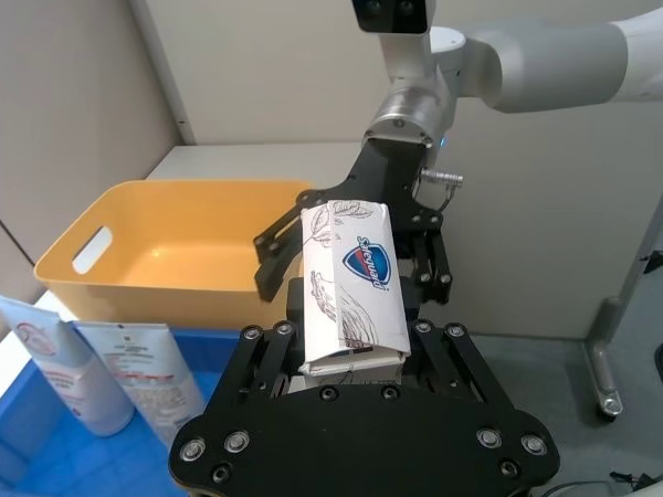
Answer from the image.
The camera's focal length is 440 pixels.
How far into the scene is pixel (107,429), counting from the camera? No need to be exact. Roughly 39 cm.
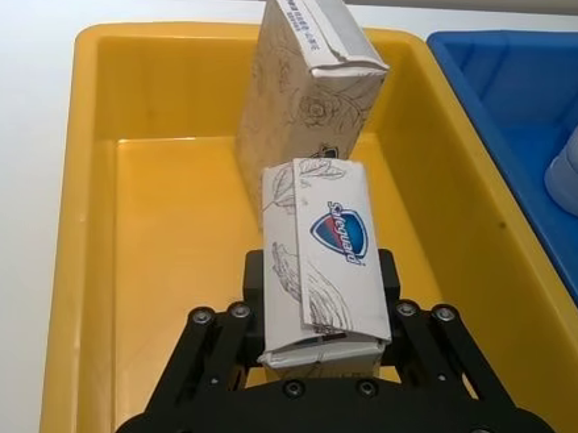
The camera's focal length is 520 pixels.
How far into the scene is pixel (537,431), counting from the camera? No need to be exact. Roughly 11 cm.
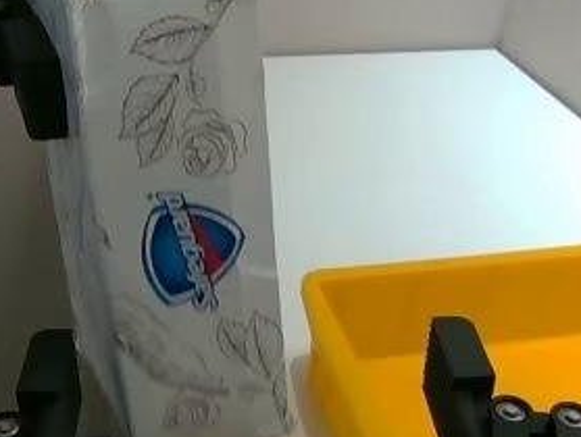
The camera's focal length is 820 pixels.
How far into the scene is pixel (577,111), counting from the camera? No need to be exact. Roughly 84 cm.
